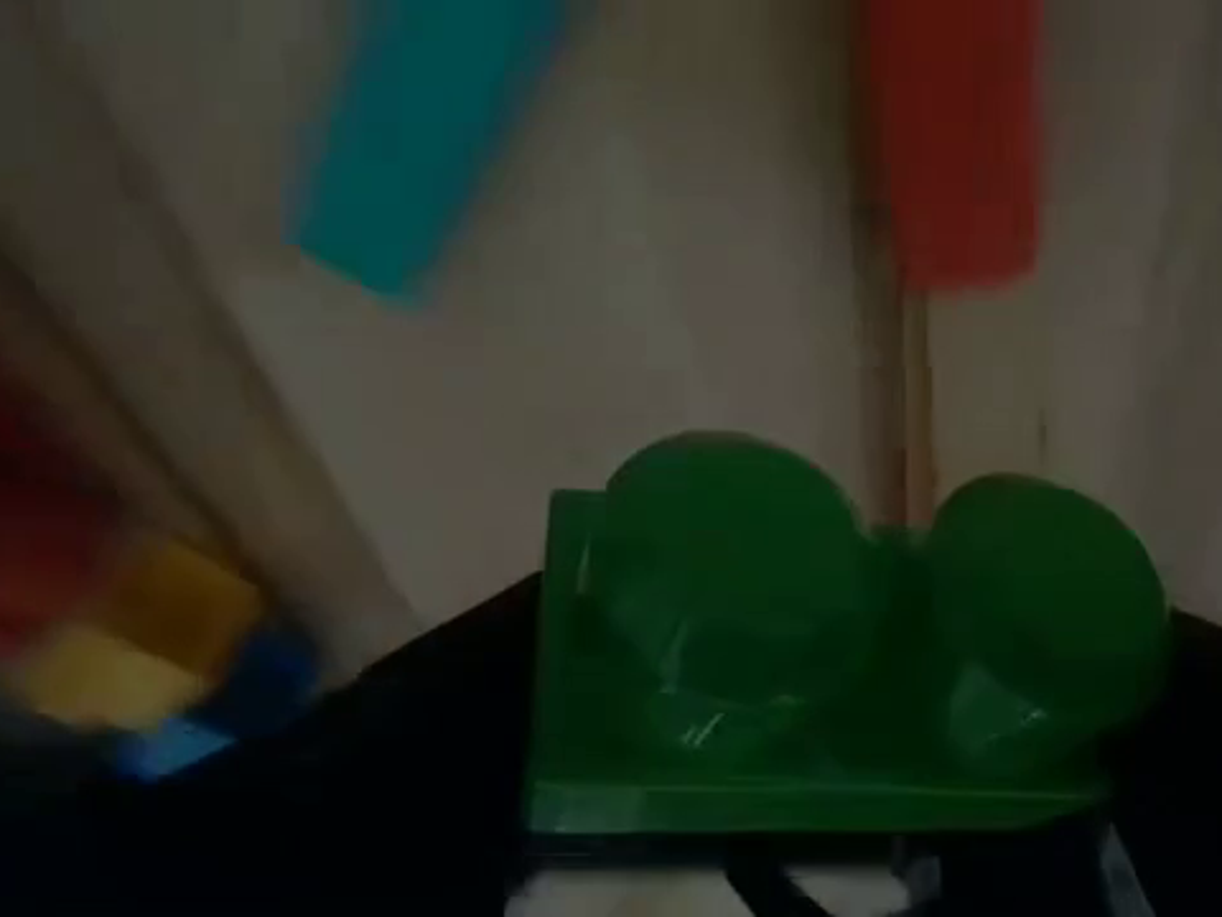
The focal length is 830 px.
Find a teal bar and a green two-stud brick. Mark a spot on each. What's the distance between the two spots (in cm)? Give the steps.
Teal bar: pixel (423, 128), depth ≈ 13.1 cm
Green two-stud brick: pixel (836, 668), depth ≈ 6.6 cm
Difference across the image ≈ 8.9 cm
Depth difference = 13.1 - 6.6 = 6.5 cm
Total distance = √(difference across the image² + depth difference²) = √(8.9² + 6.5²) = 11.0 cm
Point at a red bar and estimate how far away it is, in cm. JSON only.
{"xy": [955, 133], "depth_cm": 12.7}
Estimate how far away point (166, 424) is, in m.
0.194
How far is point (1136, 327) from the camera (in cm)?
16.3
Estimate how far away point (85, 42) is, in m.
0.138
